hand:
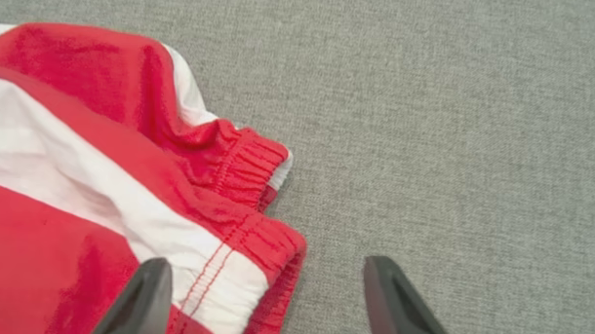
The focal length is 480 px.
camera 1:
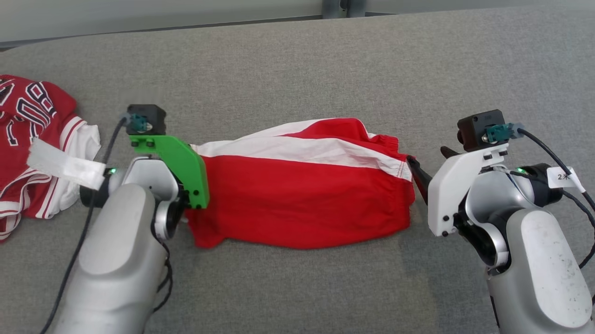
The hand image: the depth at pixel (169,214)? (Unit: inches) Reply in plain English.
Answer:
Looks like 5.2 inches.
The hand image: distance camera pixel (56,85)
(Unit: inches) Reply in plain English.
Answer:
It's roughly 6.9 inches from the lens.
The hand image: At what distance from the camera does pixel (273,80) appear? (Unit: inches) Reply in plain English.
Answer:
It's about 8.6 inches away.
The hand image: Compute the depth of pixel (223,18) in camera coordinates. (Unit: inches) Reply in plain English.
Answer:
Its depth is about 9.2 inches.
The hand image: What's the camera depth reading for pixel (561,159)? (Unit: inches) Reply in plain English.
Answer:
Close to 8.3 inches.
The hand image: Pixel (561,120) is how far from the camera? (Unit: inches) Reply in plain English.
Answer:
Looks like 8.6 inches.
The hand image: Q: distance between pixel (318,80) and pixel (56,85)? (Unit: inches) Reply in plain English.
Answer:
About 4.3 inches apart.
